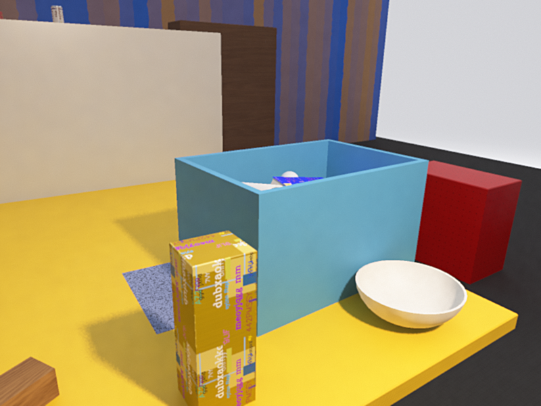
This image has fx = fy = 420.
I'm wondering how far the bowl at x=410, y=293 is from the box at x=215, y=319. Give it in millimetres. No need to be exact.
=> 420
I'm wondering how far the spot at x=188, y=231 is from the spot at x=464, y=356. Give it in millimetres. No need to be exact.
=> 485
I'm wondering how far the spot at x=291, y=259 is from the spot at x=239, y=354. Give it in millimetres. No need to be exact.
=> 185
I'm wondering how far the spot at x=212, y=260 is from the spot at x=440, y=325. Give it in millimetres. No need to be exact.
=> 423
what depth is the spot at x=359, y=243 at
Give it in millimetres. No need to be exact.
=> 701
Does the spot at x=239, y=354 lie beyond 200 millimeters of the camera? Write 1 for yes and 0 for no.
=> 1
Which of the box at x=215, y=319 or the bowl at x=410, y=293 is the shorter distance from the camera?
=> box
